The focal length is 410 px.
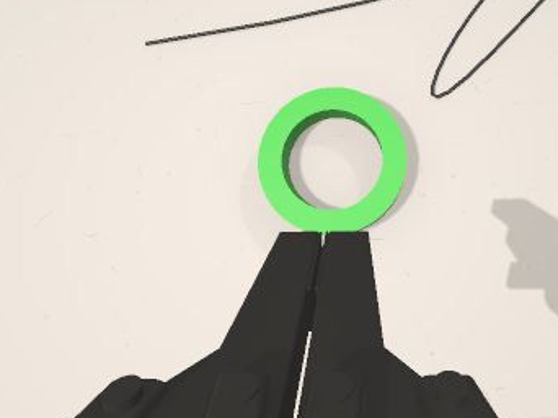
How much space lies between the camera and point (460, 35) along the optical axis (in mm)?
301

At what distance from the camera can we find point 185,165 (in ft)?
1.181

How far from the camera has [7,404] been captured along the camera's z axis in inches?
15.22

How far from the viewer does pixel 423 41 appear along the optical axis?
1.017ft

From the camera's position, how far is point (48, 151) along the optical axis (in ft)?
1.290

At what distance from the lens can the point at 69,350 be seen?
376mm

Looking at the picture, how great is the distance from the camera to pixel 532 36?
0.935 feet

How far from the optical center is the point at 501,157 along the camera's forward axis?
290mm

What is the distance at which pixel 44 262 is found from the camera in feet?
1.269
